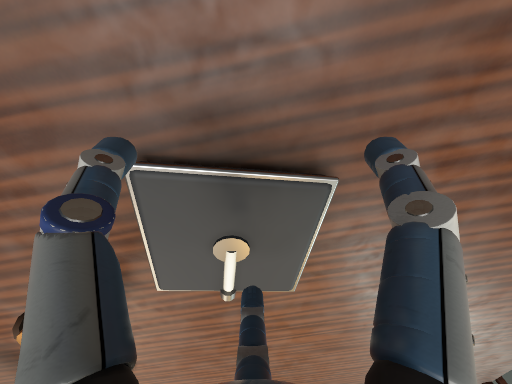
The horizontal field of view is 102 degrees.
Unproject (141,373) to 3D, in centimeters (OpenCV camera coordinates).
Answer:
(-27.6, 43.8, 49.8)

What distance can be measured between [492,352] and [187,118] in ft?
3.150

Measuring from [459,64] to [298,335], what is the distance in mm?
481

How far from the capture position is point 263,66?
150 mm

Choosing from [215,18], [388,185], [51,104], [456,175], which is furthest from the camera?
[456,175]

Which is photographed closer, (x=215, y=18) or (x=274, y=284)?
(x=215, y=18)

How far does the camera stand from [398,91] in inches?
6.51

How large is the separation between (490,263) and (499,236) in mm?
68

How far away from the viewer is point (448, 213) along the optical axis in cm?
6.0

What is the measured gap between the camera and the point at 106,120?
164mm

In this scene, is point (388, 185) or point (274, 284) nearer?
point (388, 185)

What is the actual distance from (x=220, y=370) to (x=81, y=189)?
636mm

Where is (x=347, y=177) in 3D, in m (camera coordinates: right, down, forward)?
(0.093, -0.015, 0.210)

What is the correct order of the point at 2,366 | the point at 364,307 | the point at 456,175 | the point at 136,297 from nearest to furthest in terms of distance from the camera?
the point at 456,175, the point at 136,297, the point at 364,307, the point at 2,366

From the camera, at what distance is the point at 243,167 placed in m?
0.196

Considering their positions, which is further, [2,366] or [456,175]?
[2,366]

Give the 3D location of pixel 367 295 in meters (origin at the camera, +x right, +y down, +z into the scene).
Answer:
(0.189, 0.175, 0.349)

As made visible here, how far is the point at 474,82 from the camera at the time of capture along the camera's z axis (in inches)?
6.50

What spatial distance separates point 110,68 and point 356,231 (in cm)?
28.7

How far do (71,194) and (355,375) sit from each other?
857mm

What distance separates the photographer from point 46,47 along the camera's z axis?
136mm

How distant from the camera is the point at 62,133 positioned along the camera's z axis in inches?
6.62

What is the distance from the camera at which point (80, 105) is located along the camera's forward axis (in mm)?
157
